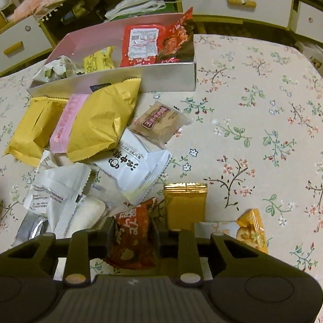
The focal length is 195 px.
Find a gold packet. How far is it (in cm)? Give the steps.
Location: (186, 206)
Opposite edges: (165, 206), (205, 206)
Size in the image = 205 − 165 = 40 px
True size ≈ 3.6 cm
Distance = focal length × true size / size in the image = 195 × 3.6 / 40 = 17.6 cm
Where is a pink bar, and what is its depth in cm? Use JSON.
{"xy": [63, 125], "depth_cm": 22.5}
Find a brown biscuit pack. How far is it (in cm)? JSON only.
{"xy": [160, 122], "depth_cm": 19.3}
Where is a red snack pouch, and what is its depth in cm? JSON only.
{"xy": [132, 234], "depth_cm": 12.4}
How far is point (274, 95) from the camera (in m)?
0.20
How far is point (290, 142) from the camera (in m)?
0.17
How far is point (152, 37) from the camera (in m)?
0.28
